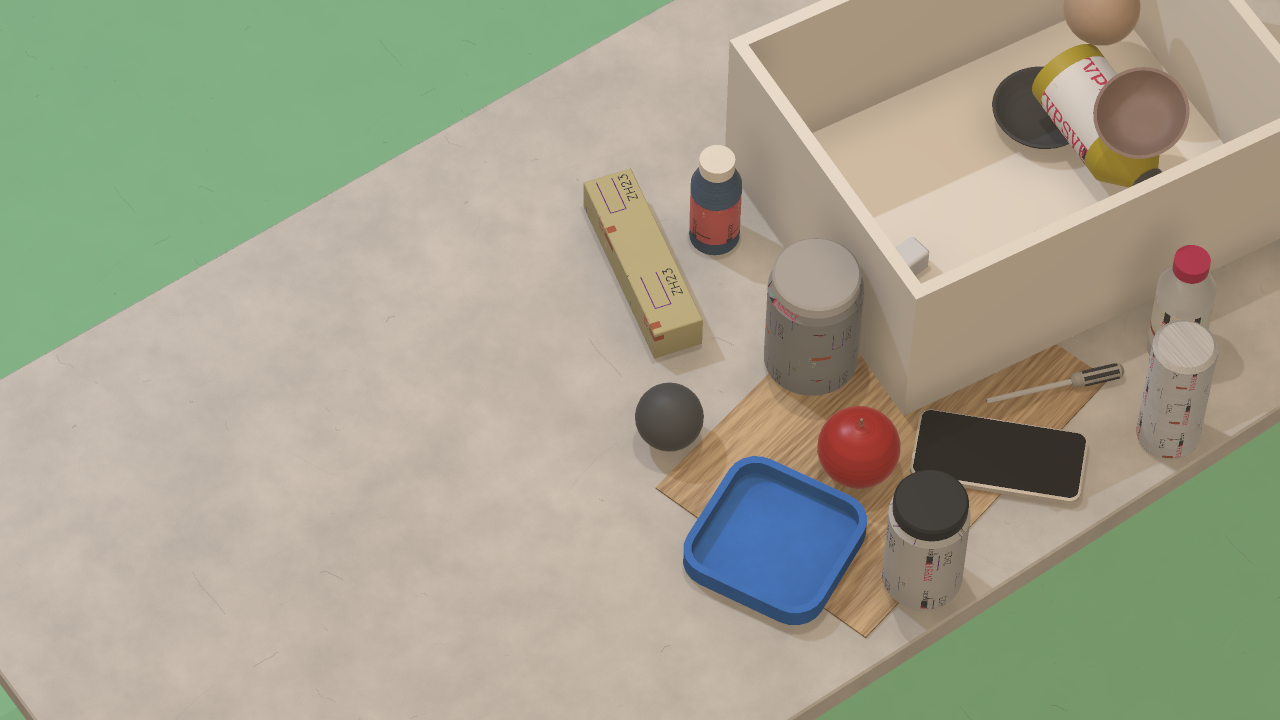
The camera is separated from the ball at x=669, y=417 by 11.6 feet.
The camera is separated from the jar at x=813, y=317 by 11.6 feet.
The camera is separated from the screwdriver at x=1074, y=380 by 11.9 feet.
